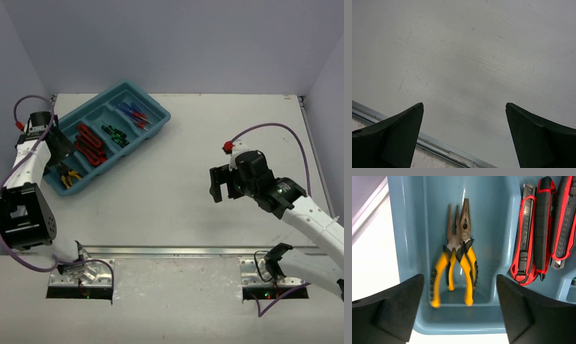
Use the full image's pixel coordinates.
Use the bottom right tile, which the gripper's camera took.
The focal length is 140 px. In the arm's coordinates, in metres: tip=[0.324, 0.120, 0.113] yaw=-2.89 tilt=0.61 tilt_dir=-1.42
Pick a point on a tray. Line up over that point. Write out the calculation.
Tray: pixel (488, 218)
Spot straight below the gripper: (458, 259)
Error right in the image ≈ 0.052 m
Error up in the image ≈ 0.064 m
Image right, in the arm's axes = (cos(yaw), sin(yaw)) = (cos(-2.89), sin(-2.89)) = (-0.969, -0.249)
Image up, in the arm's axes = (-sin(yaw), cos(yaw)) = (0.249, -0.969)
Move = error right × image right + error up × image up = 0.052 × (-0.969, -0.249) + 0.064 × (0.249, -0.969) = (-0.034, -0.075) m
Target = tip + move = (0.324, 0.120) + (-0.034, -0.075) = (0.290, 0.045) m
Length of the move = √((-0.034)² + (-0.075)²) = 0.082 m
Already lined up (within 0.02 m)? 0.082 ≥ 0.02, so no
